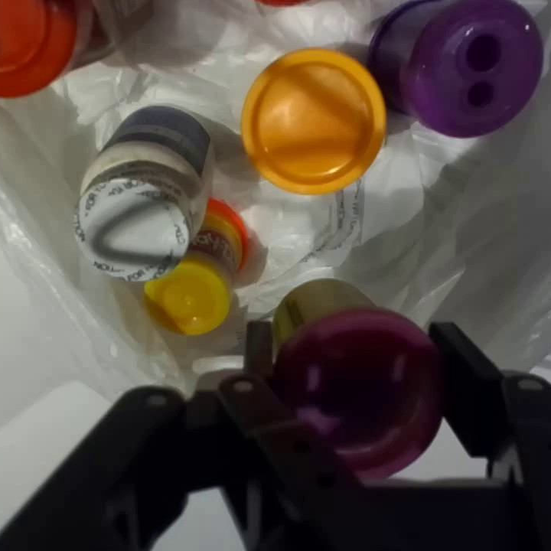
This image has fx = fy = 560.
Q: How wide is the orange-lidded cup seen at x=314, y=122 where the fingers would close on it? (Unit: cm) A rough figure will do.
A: 5 cm.
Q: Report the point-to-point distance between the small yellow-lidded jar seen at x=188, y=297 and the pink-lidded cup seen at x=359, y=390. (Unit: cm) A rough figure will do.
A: 10 cm.
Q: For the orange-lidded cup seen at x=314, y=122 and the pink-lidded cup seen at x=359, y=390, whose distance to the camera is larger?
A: The orange-lidded cup.
